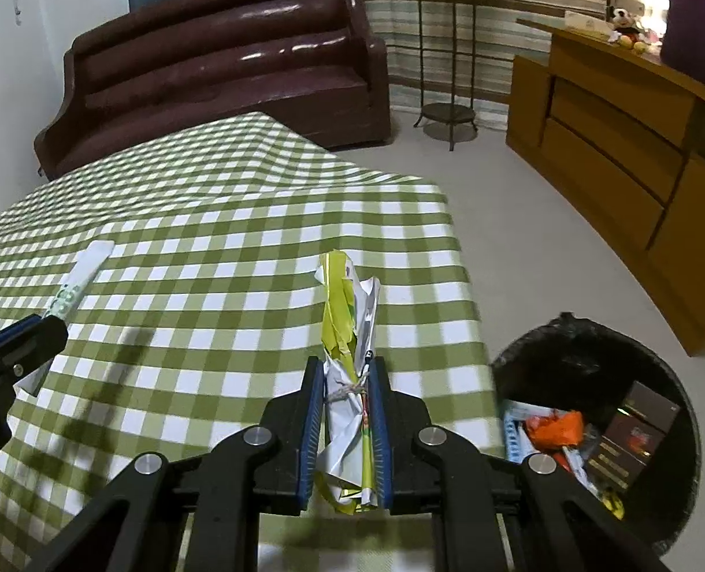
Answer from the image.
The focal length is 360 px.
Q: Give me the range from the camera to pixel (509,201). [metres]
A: 1.267 metres
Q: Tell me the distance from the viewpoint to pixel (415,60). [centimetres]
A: 171.6 centimetres
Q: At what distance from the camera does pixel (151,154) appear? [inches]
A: 17.8 inches
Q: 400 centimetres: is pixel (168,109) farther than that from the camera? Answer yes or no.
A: no
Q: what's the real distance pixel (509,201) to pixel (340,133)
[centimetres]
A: 84.0 centimetres
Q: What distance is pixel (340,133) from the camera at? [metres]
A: 1.581 metres
